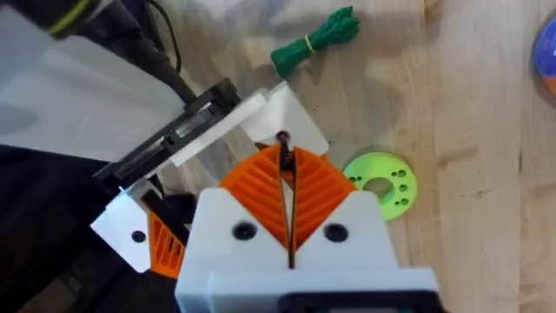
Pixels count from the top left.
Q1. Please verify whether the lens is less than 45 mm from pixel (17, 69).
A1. no

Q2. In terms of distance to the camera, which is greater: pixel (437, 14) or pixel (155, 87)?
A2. pixel (437, 14)

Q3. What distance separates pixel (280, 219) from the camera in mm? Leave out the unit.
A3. 150

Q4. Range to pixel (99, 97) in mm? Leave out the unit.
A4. 146

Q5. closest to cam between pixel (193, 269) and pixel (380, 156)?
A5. pixel (193, 269)

